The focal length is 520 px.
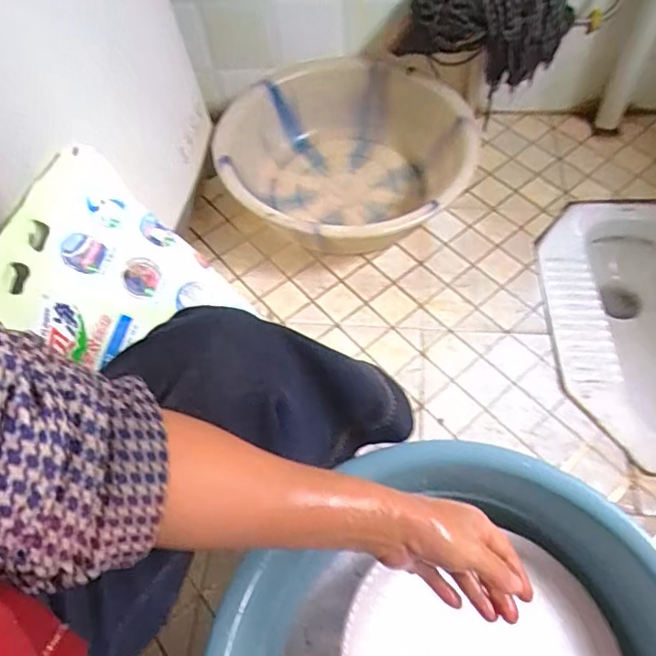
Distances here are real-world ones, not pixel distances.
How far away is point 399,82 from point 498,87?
0.653ft

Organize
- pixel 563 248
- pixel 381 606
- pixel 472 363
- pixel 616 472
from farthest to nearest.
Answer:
1. pixel 563 248
2. pixel 472 363
3. pixel 616 472
4. pixel 381 606

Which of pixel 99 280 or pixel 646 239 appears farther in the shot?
pixel 646 239

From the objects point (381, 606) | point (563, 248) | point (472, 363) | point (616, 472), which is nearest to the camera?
point (381, 606)

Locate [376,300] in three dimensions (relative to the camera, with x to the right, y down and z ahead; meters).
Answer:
(0.091, -0.053, 0.988)

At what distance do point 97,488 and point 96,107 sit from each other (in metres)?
0.73

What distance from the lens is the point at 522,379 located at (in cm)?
87.6

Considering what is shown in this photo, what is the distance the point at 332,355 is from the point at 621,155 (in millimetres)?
1047

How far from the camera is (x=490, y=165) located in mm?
1166

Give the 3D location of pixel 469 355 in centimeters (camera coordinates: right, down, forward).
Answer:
(24.6, 4.9, 91.1)

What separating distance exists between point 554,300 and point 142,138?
0.79 meters

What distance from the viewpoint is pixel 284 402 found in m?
0.39

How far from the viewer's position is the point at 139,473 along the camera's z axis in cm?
28.8

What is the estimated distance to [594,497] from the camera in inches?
22.07

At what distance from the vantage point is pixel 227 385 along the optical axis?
36.3cm

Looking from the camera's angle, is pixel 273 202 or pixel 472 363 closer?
pixel 472 363

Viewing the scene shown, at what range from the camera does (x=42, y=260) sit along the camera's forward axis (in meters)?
0.61

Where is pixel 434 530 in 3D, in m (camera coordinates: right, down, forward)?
(0.074, 0.141, 0.365)

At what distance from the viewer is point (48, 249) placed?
624 mm

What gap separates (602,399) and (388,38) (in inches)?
33.95

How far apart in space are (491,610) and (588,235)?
35.99 inches

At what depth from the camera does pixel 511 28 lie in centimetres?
96.0

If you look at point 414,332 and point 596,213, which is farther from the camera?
point 596,213
